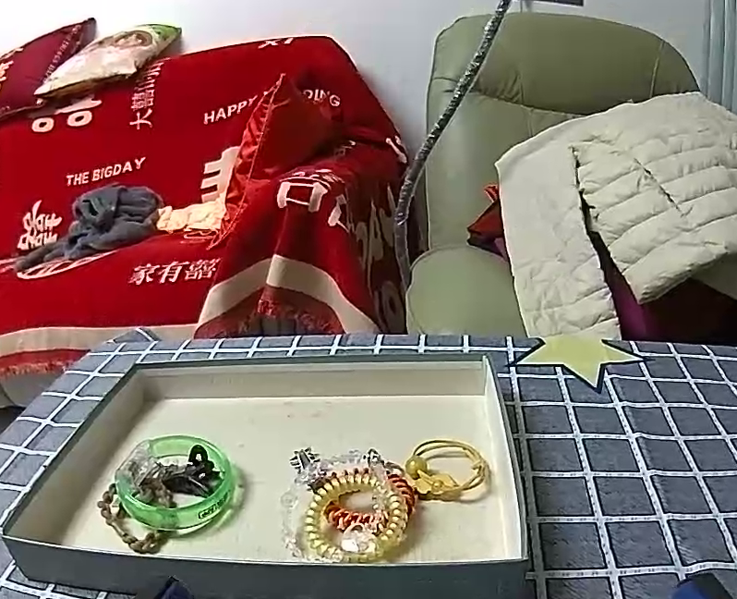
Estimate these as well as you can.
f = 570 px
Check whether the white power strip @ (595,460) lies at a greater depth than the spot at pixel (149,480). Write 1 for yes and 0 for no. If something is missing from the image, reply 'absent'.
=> absent
Give the pixel coordinates of a grey tray. If something is missing from the image, reply 'absent'.
=> (280,583)
Point to a green armchair, then give the depth in centimeters. If something is missing from the image, reply 'absent'.
=> (461,152), 126.0 centimeters
